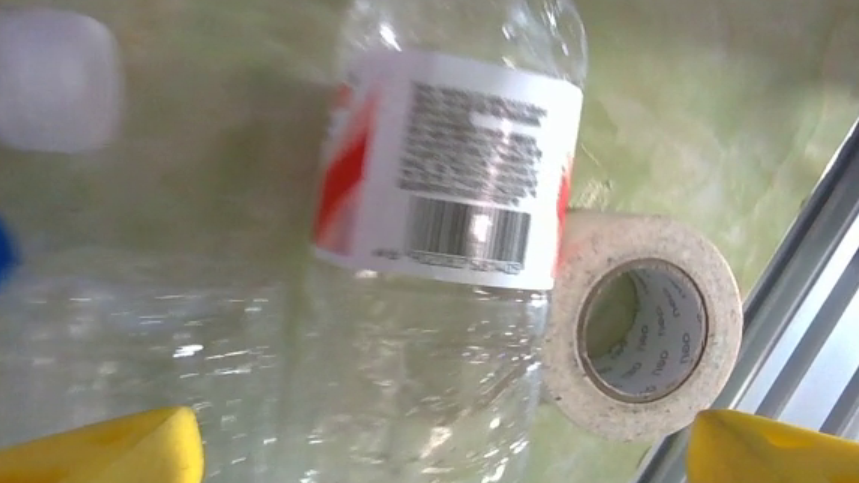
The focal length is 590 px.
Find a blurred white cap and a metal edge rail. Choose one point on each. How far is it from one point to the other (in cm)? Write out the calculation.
Blurred white cap: pixel (47, 81), depth: about 12.4 cm
Metal edge rail: pixel (841, 264), depth: about 22.8 cm
Difference in the image plane: about 24.6 cm
Depth difference = 22.8 - 12.4 = 10.4 cm
Total distance = sqrt(difference in the image plane^2 + depth difference^2) = sqrt(24.6^2 + 10.4^2) = 26.7 cm
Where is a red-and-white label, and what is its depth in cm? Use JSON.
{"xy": [451, 173], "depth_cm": 12.6}
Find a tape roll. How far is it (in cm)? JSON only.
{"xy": [646, 327], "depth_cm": 19.7}
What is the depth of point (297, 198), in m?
0.181
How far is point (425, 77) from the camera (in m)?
0.126
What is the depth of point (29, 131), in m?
0.128
